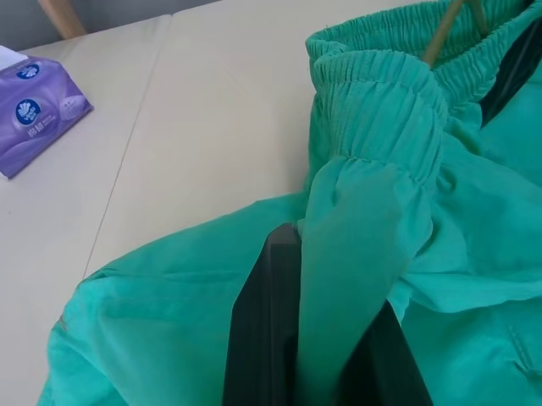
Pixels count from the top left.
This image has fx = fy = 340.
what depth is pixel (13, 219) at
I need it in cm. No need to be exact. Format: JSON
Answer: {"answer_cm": 29}
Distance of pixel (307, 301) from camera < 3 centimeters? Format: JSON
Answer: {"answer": false}
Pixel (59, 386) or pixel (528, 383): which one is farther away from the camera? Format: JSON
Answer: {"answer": "pixel (59, 386)"}
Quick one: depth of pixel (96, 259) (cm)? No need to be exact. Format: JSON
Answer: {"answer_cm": 24}
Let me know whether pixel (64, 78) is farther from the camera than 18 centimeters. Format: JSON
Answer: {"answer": true}
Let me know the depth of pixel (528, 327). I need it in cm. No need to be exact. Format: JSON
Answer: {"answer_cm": 12}
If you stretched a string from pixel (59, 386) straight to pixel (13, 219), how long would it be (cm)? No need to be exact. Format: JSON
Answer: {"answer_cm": 21}
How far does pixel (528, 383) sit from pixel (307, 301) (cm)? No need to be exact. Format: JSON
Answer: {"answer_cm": 12}
